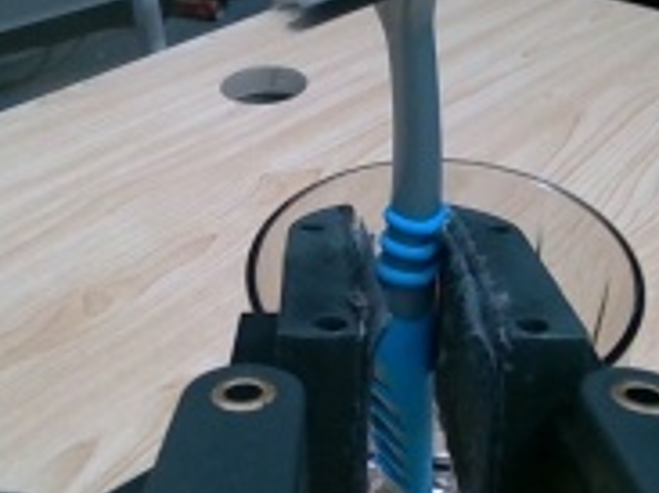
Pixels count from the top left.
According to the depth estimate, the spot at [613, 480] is 6 cm from the camera.
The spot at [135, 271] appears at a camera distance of 32 cm.
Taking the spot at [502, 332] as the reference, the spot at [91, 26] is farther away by 204 cm.
